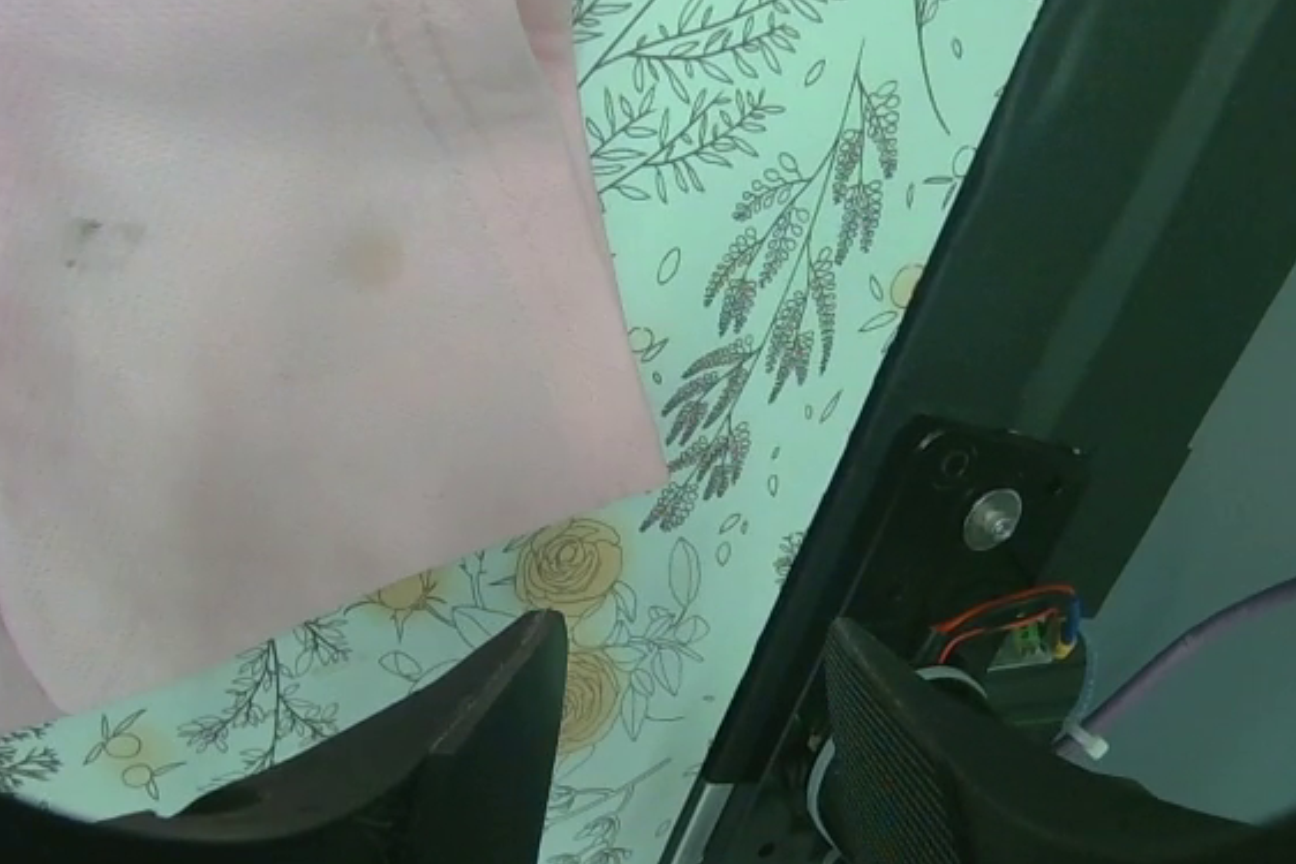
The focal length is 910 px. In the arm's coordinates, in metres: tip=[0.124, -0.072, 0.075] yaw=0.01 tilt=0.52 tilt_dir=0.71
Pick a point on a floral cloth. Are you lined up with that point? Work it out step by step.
Floral cloth: at (789, 114)
Going straight down, the gripper lands at: (572, 464)
Error right in the picture ≈ 0.050 m
Error up in the picture ≈ 0.070 m
Picture right, in the arm's axes = (cos(yaw), sin(yaw)) = (cos(0.01), sin(0.01)) = (1.000, 0.010)
Picture up, in the arm's axes = (-sin(yaw), cos(yaw)) = (-0.010, 1.000)
Move = error right × picture right + error up × picture up = 0.050 × (1.000, 0.010) + 0.070 × (-0.010, 1.000) = (0.049, 0.071) m
Target = tip + move = (0.124, -0.072) + (0.049, 0.071) = (0.173, -0.001) m
Distance to move = √(0.049² + 0.071²) = 0.086 m
Lined up (within 0.02 m)? 0.086 ≥ 0.02, so no
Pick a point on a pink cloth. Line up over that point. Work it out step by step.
Pink cloth: at (303, 344)
Going straight down, the gripper lands at: (572, 464)
Error right in the picture ≈ -0.050 m
Error up in the picture ≈ 0.034 m
Picture right, in the arm's axes = (cos(yaw), sin(yaw)) = (cos(0.01), sin(0.01)) = (1.000, 0.010)
Picture up, in the arm's axes = (-sin(yaw), cos(yaw)) = (-0.010, 1.000)
Move = error right × picture right + error up × picture up = -0.050 × (1.000, 0.010) + 0.034 × (-0.010, 1.000) = (-0.050, 0.034) m
Target = tip + move = (0.124, -0.072) + (-0.050, 0.034) = (0.074, -0.038) m
Distance to move = √((-0.050)² + 0.034²) = 0.060 m
Already lined up (within 0.02 m)? 0.060 ≥ 0.02, so no
